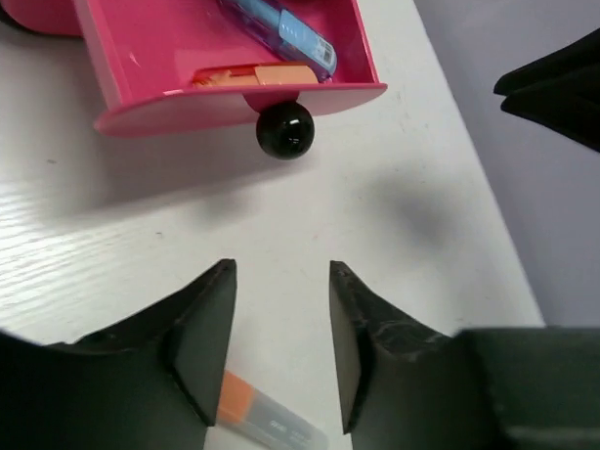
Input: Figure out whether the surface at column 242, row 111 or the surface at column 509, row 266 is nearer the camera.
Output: Closer: the surface at column 242, row 111
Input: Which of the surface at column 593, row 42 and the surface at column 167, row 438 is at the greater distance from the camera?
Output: The surface at column 593, row 42 is farther.
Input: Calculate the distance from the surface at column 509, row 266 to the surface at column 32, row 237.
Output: Straight line: 0.577 metres.
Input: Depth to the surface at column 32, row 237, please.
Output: Depth: 0.184 metres.
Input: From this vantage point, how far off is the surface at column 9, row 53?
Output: 0.197 metres, roughly.
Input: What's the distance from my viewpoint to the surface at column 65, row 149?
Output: 0.204 metres from the camera.
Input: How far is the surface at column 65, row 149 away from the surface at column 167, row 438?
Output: Close to 0.185 metres.
